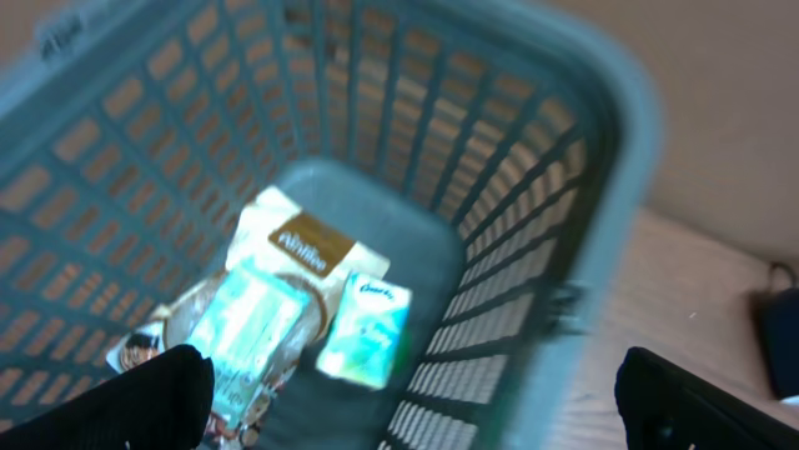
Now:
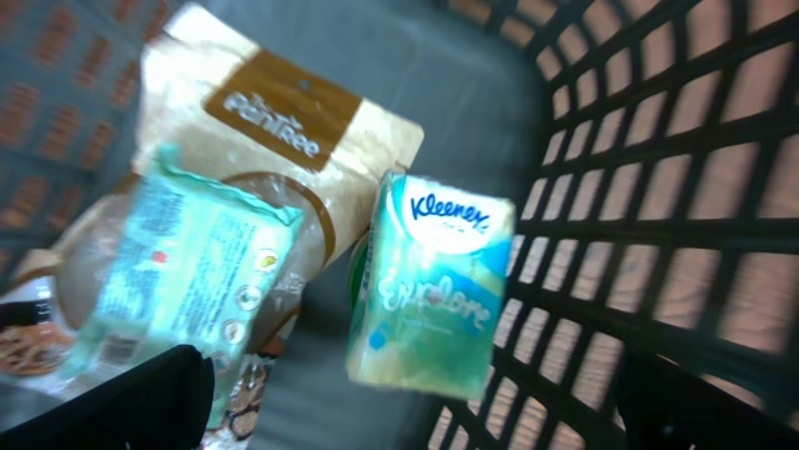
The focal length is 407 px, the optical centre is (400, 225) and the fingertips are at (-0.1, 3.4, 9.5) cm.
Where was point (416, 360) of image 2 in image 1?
[352, 362]
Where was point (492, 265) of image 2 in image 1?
[395, 318]
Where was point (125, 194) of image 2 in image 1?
[217, 279]
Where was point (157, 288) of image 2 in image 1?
[225, 328]
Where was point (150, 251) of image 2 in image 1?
[226, 307]
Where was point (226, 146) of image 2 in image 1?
[276, 259]
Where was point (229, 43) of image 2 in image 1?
[286, 207]
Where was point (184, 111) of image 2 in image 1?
[257, 240]
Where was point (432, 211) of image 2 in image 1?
[368, 291]
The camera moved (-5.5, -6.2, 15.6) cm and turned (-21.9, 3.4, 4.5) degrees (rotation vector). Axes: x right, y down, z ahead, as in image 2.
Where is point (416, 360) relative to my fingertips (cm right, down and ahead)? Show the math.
In image 1: (352, 362)
Lens distortion: small
Without the rotation = (352, 362) rotated by (21.9, -3.4, -4.5) degrees = (335, 206)
Parallax in y = 206 - 360 = -154 px
Pixels from centre = 206 - 225 = -19 px
Depth = (focal length * move down - pixels from centre * move ahead) / parallax = (407 * (-6.2) - (-19) * 15.6) / (-154) = (-2523.4 - (-296.4)) / (-154) = -2227 / (-154) = 14.5 cm
Right of the camera = (x - centre x) * depth / focal length = (416 - 400) * 14.5 / 407 = 0.6 cm
Down from the camera = (y - centre y) * depth / focal length = (360 - 225) * 14.5 / 407 = 4.8 cm
Offset = (right, down, depth) - fingertips = (0.6, 4.8, 14.5) - (-0.1, 3.4, 9.5) = (0.7, 1.4, 5.0) cm
Between the fingers? no
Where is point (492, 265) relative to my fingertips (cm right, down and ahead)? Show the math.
In image 1: (395, 318)
Lens distortion: small
Without the rotation = (395, 318) rotated by (21.9, -3.4, -4.5) degrees = (372, 162)
Parallax in x = 372 - 492 = -120 px
Pixels from centre = 372 - 400 = -28 px
Depth = (focal length * move right - pixels from centre * move ahead) / parallax = (407 * (-5.5) - (-28) * 15.6) / (-120) = (-2238.5 - (-436.8)) / (-120) = -1801.7 / (-120) = 15.0 cm
Right of the camera = (x - centre x) * depth / focal length = (492 - 400) * 15.0 / 407 = 3.4 cm
Down from the camera = (y - centre y) * depth / focal length = (265 - 225) * 15.0 / 407 = 1.5 cm
Offset = (right, down, depth) - fingertips = (3.4, 1.5, 15.0) - (-0.1, 3.4, 9.5) = (3.5, -1.9, 5.5) cm
Between the fingers? no
